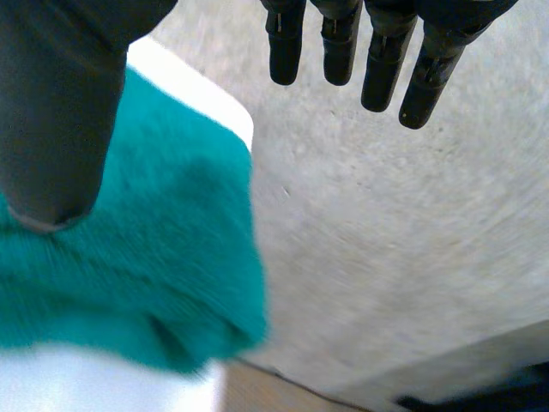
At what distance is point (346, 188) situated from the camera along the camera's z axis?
64.8cm

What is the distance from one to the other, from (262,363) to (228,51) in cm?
89.3

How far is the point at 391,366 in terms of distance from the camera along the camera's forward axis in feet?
3.38

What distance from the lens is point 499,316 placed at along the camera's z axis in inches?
34.46

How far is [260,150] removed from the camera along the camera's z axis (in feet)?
1.98

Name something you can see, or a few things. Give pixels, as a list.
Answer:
- green cloth (147, 284)

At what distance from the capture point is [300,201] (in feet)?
2.19

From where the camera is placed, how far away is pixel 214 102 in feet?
1.63

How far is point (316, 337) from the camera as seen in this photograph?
3.096 ft

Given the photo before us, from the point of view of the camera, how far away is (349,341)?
3.125ft

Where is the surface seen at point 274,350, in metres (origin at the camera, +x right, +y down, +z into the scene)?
(0.010, 0.432, 0.989)

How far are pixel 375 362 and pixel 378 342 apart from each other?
0.11 meters

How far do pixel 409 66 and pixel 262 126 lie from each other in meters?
0.25

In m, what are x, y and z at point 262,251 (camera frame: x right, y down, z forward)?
(-0.019, 0.108, 0.756)

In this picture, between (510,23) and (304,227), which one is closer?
(510,23)

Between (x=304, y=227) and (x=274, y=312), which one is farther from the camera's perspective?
(x=274, y=312)

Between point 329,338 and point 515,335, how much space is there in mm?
512
